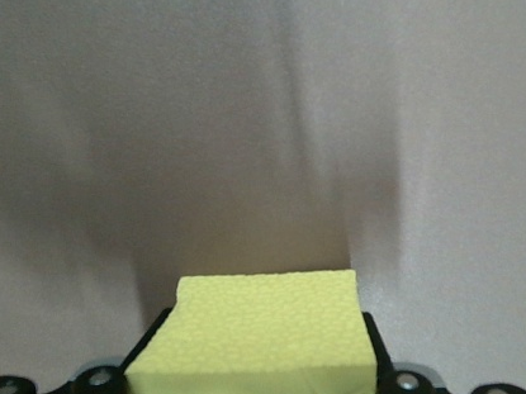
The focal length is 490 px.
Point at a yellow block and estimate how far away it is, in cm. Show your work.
Location: (256, 374)
Opposite edges: (127, 375), (375, 365)
Size in pixels = √((375 − 127)² + (375 − 365)²) = 248 px
Actual size ≈ 6.0 cm
Depth = focal length × actual size ÷ size in pixels = 490 × 6.0 ÷ 248 = 11.9 cm
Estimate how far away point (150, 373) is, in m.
0.115
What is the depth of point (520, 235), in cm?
17.3
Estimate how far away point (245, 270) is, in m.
0.168
